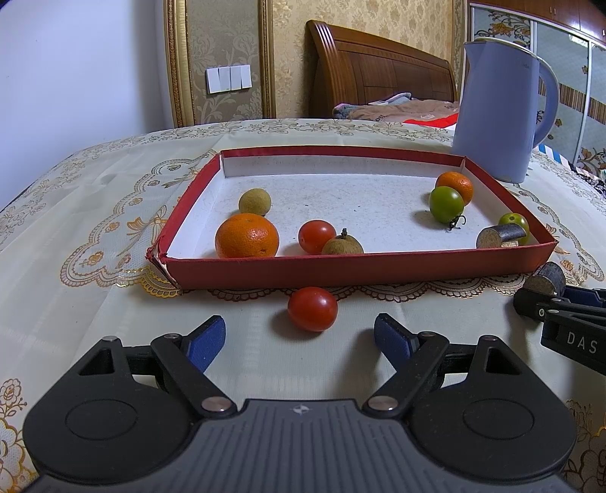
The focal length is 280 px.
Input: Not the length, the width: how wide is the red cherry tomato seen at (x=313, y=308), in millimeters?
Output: 28 mm.
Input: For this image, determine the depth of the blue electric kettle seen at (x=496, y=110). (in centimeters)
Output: 32 cm.
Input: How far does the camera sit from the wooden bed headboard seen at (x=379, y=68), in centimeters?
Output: 125 cm.
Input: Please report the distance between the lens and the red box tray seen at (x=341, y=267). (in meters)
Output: 0.17 m.
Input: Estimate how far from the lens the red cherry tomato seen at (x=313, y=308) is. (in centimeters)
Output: 15 cm.
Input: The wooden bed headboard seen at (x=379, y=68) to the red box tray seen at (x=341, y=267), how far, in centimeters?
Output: 153 cm.
